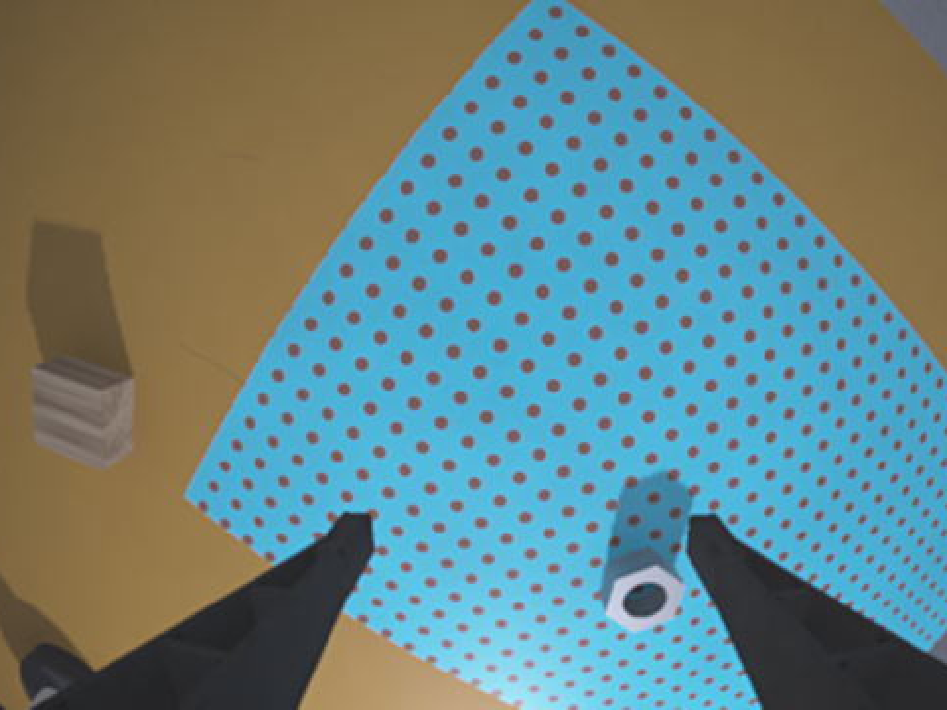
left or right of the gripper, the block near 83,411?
left

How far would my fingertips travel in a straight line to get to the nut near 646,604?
around 12.0 cm

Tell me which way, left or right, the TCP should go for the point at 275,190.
left

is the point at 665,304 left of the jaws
no

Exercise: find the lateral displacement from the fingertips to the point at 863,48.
15.3 cm right

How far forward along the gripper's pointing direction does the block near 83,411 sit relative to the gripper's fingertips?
around 4.2 cm

